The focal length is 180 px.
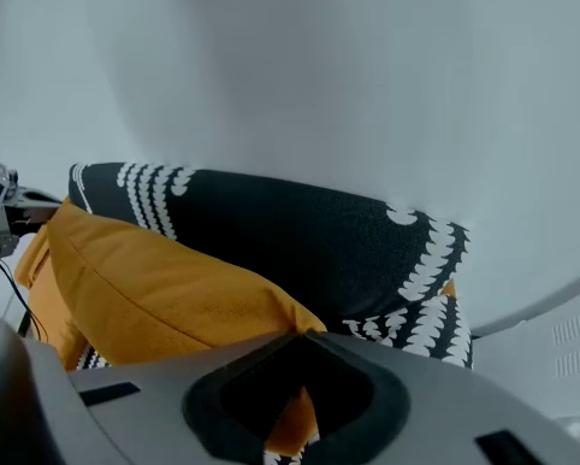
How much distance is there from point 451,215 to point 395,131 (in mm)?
141

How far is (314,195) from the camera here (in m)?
0.248

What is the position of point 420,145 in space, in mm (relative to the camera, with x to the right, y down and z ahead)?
(142, -98, 162)

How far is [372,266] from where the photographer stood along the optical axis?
0.242 meters

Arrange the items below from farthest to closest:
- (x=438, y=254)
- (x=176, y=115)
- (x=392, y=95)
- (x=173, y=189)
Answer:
(x=173, y=189) → (x=176, y=115) → (x=438, y=254) → (x=392, y=95)

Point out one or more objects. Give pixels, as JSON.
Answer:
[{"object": "cushion", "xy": [152, 290]}]

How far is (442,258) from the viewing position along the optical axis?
0.197 meters

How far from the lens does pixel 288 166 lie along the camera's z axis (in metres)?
0.255

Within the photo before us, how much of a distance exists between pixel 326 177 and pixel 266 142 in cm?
9.7

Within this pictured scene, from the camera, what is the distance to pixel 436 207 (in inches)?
8.00

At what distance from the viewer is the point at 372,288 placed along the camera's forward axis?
259mm

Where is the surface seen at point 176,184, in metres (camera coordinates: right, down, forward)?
(-0.221, -0.093, 0.320)

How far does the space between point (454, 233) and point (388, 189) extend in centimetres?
10.9

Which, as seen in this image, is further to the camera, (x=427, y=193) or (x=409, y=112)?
(x=427, y=193)

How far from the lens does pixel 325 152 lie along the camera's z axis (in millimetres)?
219

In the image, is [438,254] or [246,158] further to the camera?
[246,158]

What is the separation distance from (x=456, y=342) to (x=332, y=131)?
337 millimetres

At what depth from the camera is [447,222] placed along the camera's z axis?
196mm
